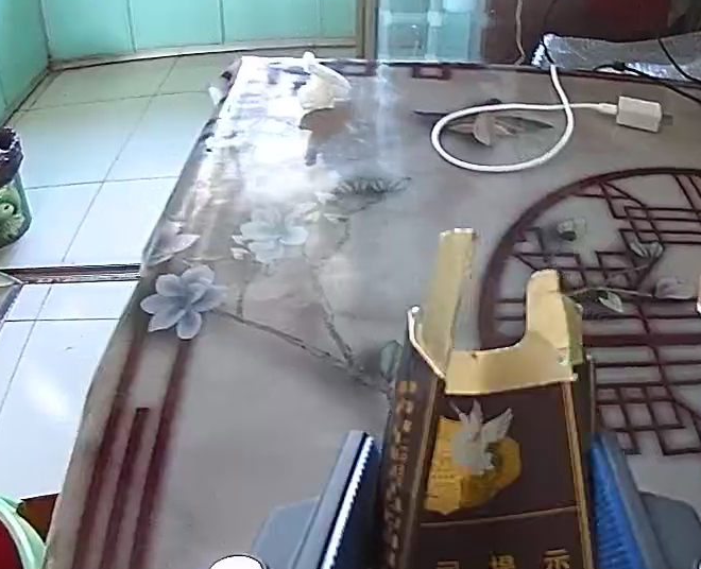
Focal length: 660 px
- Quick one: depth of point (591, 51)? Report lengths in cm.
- Approx. 95.4 centimetres
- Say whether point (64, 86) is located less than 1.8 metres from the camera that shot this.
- No
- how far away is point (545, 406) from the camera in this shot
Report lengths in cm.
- Approx. 11.5 centimetres
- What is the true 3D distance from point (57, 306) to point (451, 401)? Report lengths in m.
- Approx. 1.613 metres
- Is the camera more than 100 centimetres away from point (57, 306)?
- Yes
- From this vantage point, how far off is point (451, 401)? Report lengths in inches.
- Approx. 4.7 inches
